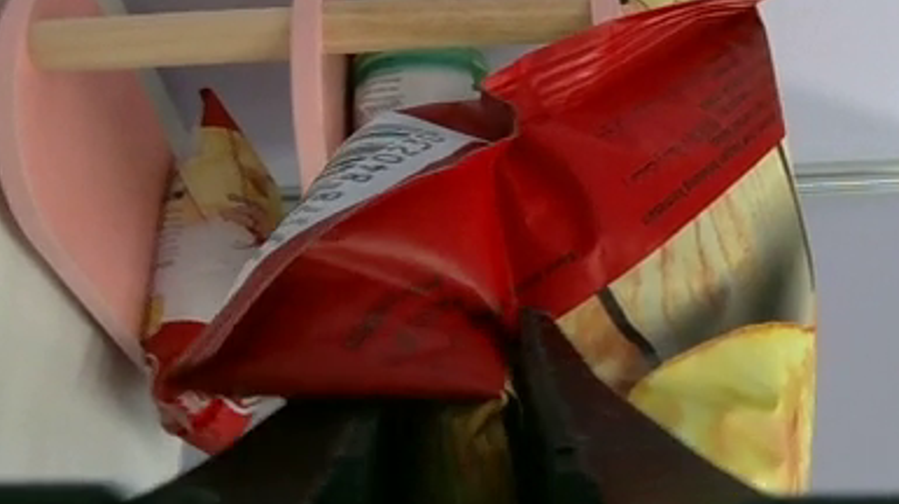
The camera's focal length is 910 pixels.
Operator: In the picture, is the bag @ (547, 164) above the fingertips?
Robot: Yes
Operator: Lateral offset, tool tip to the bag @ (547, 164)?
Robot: Right 1.3 cm
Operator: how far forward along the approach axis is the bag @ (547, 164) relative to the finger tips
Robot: 2.3 cm
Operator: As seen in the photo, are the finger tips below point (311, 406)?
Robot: No
